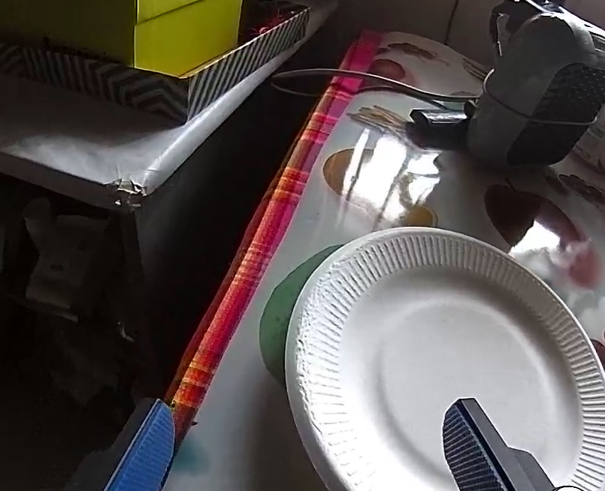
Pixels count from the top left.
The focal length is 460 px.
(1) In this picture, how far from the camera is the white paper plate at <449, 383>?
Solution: 0.197 metres, roughly.
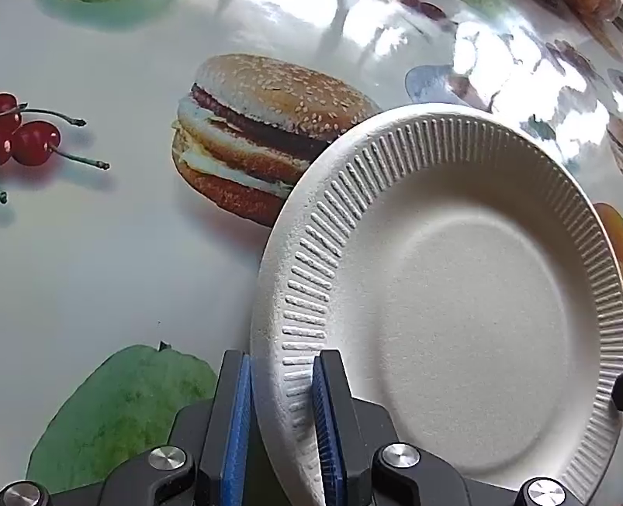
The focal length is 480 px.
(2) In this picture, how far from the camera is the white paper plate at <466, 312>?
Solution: 0.164 metres, roughly.
